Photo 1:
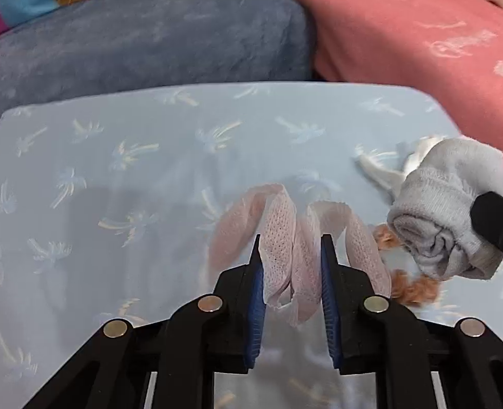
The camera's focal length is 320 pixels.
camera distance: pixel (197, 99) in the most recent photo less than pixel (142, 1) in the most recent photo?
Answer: Yes.
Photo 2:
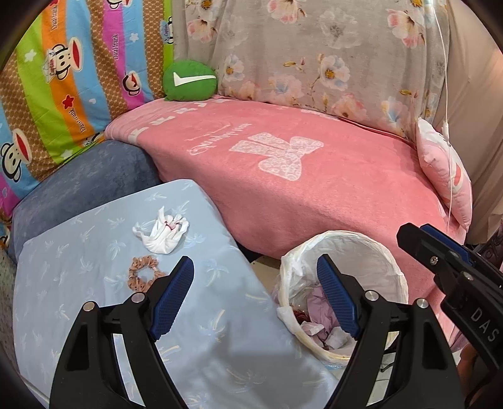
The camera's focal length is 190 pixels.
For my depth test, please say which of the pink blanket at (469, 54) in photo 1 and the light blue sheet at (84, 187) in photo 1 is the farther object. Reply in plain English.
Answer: Checking the pink blanket at (469, 54) in photo 1 against the light blue sheet at (84, 187) in photo 1, the farther from the camera turns out to be the pink blanket.
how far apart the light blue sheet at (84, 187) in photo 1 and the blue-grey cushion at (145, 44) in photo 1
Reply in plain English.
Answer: The light blue sheet at (84, 187) in photo 1 and the blue-grey cushion at (145, 44) in photo 1 sit about 31.2cm from each other.
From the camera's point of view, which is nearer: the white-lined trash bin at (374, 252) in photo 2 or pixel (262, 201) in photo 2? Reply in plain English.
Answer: Comparing the white-lined trash bin at (374, 252) in photo 2 and pixel (262, 201) in photo 2, the smaller distance from the camera belongs to the white-lined trash bin at (374, 252) in photo 2.
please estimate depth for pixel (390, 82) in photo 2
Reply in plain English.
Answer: In camera coordinates, pixel (390, 82) in photo 2 has a depth of 57.0cm.
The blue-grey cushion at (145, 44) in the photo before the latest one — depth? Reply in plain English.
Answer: The blue-grey cushion at (145, 44) in the photo before the latest one appears at a camera distance of 46.9cm.
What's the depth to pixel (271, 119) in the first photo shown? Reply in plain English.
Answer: The depth of pixel (271, 119) in the first photo shown is 34.1cm.
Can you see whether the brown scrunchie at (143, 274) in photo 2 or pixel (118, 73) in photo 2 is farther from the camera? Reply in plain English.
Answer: Checking the brown scrunchie at (143, 274) in photo 2 against pixel (118, 73) in photo 2, the farther from the camera turns out to be pixel (118, 73) in photo 2.
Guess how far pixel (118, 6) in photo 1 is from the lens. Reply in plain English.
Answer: The distance between the lens and pixel (118, 6) in photo 1 is 57.5cm.
